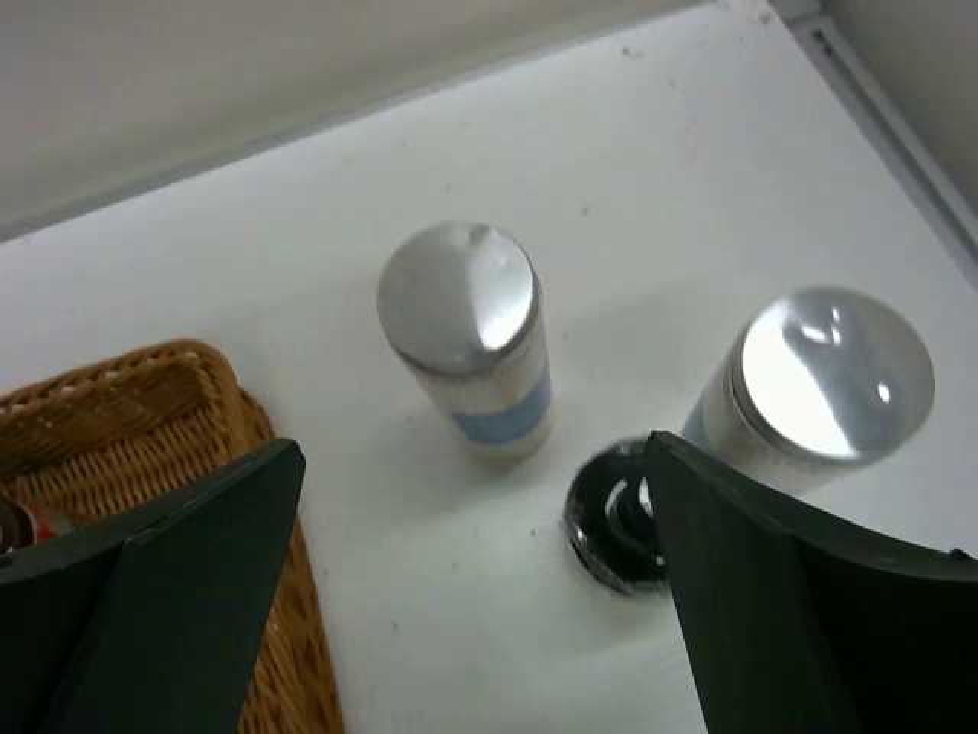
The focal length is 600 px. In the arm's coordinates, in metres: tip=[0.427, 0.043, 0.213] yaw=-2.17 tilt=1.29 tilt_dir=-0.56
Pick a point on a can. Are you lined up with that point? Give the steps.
Can: at (822, 386)
Going straight down, the gripper lands at: (537, 549)
Gap right in the picture ≈ 0.103 m
Gap up in the picture ≈ 0.027 m
Picture right, in the arm's axes = (cos(yaw), sin(yaw)) = (cos(-2.17), sin(-2.17)) = (-0.564, -0.826)
Picture up, in the arm's axes = (-sin(yaw), cos(yaw)) = (0.826, -0.564)
Move = gap right × picture right + gap up × picture up = 0.103 × (-0.564, -0.826) + 0.027 × (0.826, -0.564) = (-0.036, -0.100) m
Goal = tip + move = (0.427, 0.043) + (-0.036, -0.100) = (0.391, -0.057) m
Length of the move = √((-0.036)² + (-0.100)²) = 0.106 m
Lined up (within 0.02 m)? 0.106 ≥ 0.02, so no
